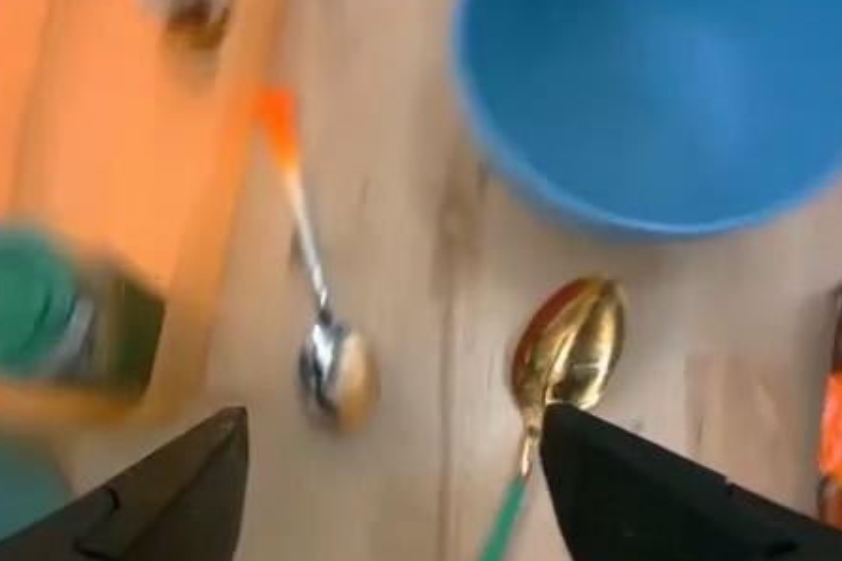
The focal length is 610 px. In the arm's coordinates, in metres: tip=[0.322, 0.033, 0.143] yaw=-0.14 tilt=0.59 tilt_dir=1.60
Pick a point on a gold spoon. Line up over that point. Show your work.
Gold spoon: pixel (571, 346)
Where the gripper would land: (407, 450)
Gap right in the image ≈ 0.064 m
Gap up in the image ≈ 0.038 m
Image right, in the arm's axes = (cos(yaw), sin(yaw)) = (cos(-0.14), sin(-0.14)) = (0.990, -0.140)
Image up, in the arm's axes = (-sin(yaw), cos(yaw)) = (0.140, 0.990)
Move = gap right · image right + gap up · image up = 0.064 · (0.990, -0.140) + 0.038 · (0.140, 0.990) = (0.069, 0.029) m
Target = tip + move = (0.322, 0.033) + (0.069, 0.029) = (0.391, 0.062) m
Distance to move = √(0.069² + 0.029²) = 0.075 m
Lined up before the move (within 0.02 m)? 0.075 ≥ 0.02, so no
